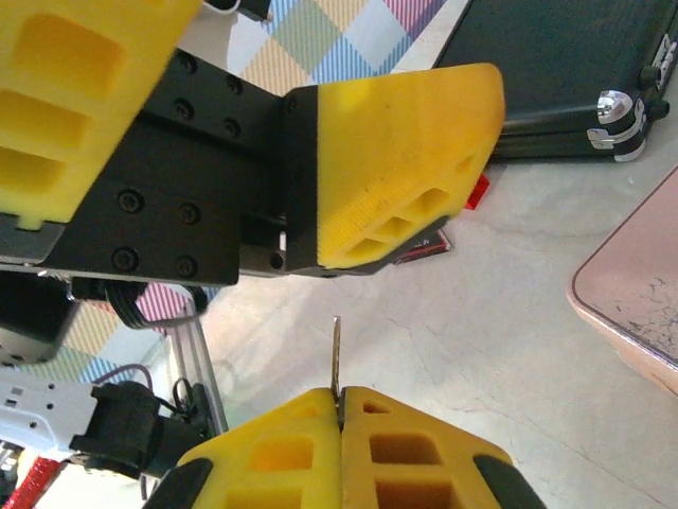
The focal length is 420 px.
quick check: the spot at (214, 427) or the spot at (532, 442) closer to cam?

The spot at (532, 442).

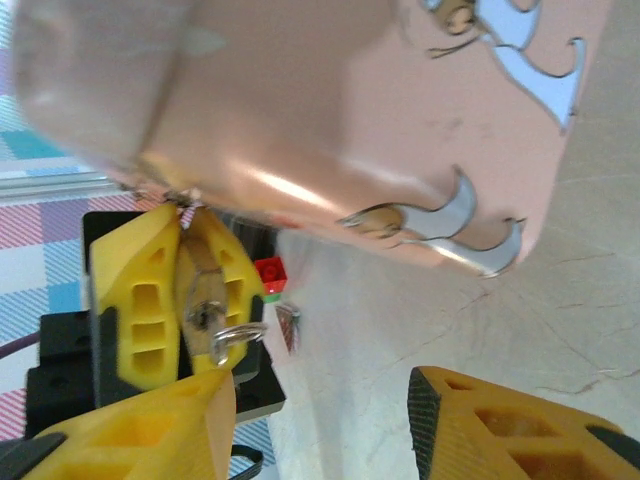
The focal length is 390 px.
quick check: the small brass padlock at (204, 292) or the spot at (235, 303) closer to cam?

The small brass padlock at (204, 292).

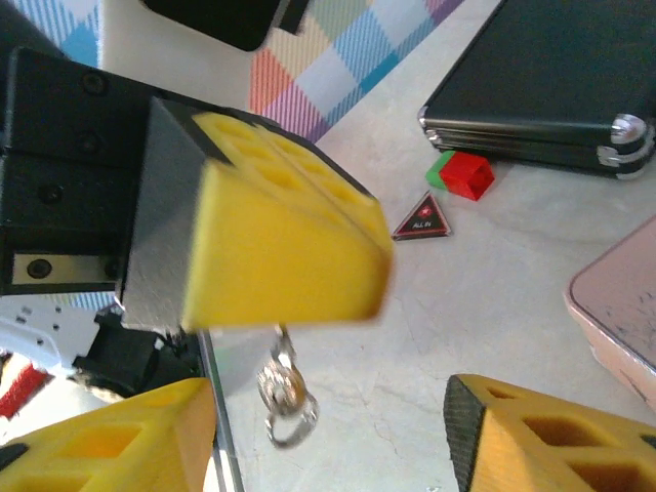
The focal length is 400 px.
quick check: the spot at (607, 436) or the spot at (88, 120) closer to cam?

The spot at (607, 436).

